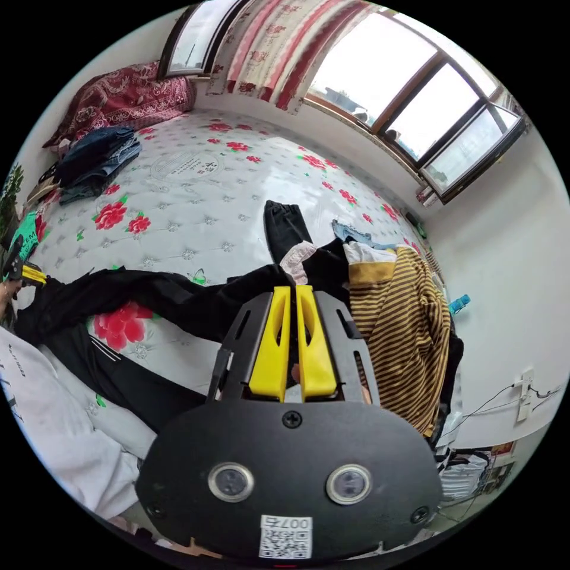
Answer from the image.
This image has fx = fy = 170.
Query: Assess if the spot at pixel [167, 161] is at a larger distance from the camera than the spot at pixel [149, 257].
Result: yes
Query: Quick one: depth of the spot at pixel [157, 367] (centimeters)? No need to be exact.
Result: 29
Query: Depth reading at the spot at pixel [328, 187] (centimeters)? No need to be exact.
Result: 91
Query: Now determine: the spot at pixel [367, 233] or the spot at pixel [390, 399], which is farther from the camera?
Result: spot at pixel [367, 233]
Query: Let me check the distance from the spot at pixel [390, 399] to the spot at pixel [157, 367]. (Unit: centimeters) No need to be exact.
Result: 57
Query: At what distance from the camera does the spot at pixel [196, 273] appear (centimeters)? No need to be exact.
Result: 42
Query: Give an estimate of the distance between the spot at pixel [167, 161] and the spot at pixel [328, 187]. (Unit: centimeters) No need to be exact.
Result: 92
